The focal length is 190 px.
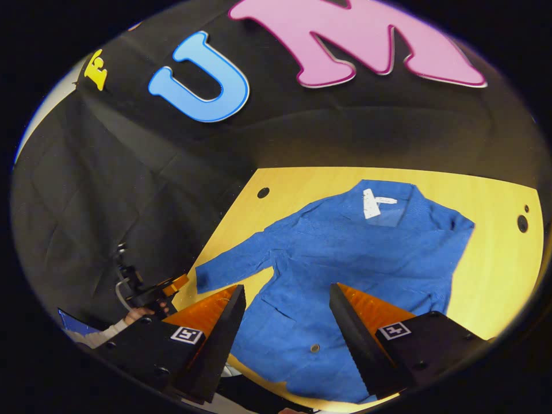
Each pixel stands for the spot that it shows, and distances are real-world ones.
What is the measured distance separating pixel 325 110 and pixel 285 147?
23.7 cm

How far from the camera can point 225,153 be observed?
2.371 feet

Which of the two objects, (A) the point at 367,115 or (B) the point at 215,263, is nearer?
(A) the point at 367,115

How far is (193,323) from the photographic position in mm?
78

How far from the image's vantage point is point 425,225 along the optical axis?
31.0cm

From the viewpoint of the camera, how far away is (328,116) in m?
0.383

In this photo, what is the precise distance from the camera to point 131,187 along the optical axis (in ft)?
2.727

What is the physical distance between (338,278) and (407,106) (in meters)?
0.443

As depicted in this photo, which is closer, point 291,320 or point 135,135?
point 291,320

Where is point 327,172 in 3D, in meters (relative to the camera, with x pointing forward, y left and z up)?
(0.610, -0.178, 0.135)

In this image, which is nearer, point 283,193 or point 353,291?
point 353,291

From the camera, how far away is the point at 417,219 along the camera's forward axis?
1.081 feet

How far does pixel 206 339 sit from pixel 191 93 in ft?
1.987

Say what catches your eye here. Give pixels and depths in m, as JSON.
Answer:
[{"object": "whole garment", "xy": [342, 253], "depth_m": 0.395}]

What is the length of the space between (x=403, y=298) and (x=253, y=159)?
71.6 cm

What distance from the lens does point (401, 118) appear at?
0.282 m

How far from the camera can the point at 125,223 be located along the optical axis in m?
0.813

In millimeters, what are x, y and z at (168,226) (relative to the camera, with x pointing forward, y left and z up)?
(1011, 675, -134)
